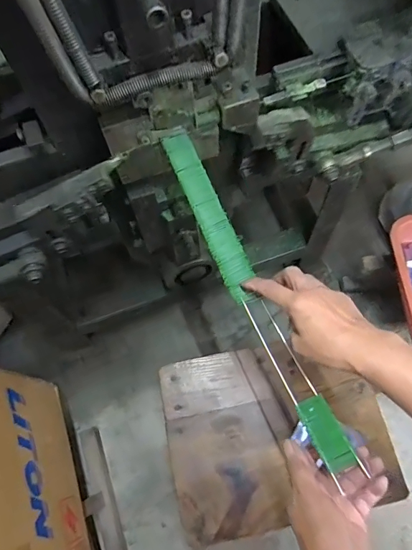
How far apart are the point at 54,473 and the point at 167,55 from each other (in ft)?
2.124

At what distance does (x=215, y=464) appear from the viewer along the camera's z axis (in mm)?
585

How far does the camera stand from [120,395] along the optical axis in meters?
1.060

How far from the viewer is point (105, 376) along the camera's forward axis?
3.483 ft

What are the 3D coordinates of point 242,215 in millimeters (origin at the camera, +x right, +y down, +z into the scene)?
(125, -201, 1374)

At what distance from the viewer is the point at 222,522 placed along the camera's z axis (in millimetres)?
553

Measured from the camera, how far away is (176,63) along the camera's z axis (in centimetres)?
41.5

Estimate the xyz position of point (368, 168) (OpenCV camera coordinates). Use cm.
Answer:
(55.8, -36.6, 139.3)

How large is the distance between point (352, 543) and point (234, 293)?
262 millimetres

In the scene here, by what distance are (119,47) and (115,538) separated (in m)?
0.997

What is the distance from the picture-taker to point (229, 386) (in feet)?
2.086

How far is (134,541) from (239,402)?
0.571 meters

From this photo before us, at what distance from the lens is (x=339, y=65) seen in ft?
1.771

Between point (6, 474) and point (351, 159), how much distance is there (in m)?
0.689

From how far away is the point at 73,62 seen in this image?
0.364 meters

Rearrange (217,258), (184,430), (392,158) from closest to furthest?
(217,258)
(184,430)
(392,158)

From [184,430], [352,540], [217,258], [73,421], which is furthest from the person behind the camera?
[73,421]

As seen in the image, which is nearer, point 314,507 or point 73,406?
point 314,507

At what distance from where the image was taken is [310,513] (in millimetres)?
346

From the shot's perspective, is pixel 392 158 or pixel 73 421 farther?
pixel 392 158

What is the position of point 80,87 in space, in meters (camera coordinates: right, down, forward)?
(-0.119, -0.177, 0.385)

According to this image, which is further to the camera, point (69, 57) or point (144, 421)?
point (144, 421)

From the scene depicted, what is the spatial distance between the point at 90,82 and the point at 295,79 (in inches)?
11.51
